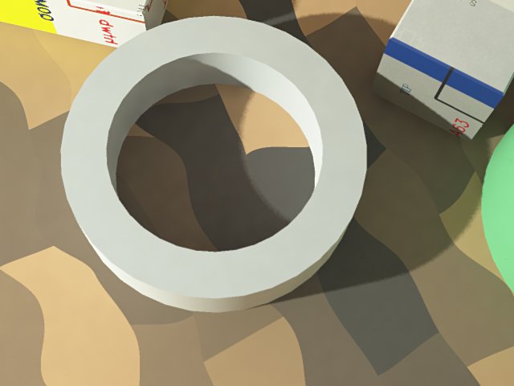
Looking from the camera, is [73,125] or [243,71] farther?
[243,71]

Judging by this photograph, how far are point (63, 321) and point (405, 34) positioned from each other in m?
0.157

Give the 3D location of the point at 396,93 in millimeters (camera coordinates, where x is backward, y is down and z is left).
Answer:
(-292, -38, -54)

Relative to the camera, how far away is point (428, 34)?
265 mm

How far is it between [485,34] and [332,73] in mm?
55

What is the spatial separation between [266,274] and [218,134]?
6.8cm

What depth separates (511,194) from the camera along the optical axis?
256 mm

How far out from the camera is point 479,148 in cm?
29.5

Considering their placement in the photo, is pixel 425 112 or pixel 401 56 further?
pixel 425 112

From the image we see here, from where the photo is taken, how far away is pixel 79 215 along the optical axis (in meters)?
0.255

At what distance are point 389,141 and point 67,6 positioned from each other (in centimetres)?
13.3

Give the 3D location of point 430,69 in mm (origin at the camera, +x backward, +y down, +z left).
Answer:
(-267, -44, -62)

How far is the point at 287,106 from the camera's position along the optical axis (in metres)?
0.294

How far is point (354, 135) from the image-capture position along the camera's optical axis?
0.882 feet

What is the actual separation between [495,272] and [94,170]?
15.0cm

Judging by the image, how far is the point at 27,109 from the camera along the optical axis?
0.294m

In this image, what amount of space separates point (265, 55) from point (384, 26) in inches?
2.47

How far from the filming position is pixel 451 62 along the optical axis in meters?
0.261

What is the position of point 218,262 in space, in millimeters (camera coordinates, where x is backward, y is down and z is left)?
(-251, 23, 13)

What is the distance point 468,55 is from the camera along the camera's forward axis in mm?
262
